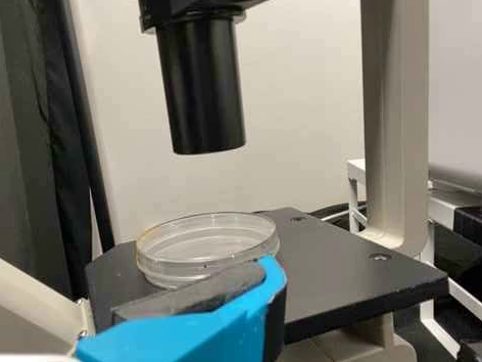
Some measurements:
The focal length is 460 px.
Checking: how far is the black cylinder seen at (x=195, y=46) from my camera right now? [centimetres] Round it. Roughly 25 centimetres
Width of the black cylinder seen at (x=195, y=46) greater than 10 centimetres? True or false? False
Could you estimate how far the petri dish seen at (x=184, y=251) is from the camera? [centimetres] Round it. Roughly 29 centimetres
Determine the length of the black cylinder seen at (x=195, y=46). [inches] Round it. Roughly 3 inches
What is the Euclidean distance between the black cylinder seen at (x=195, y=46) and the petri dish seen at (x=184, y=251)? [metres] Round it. Roughly 0.12 metres
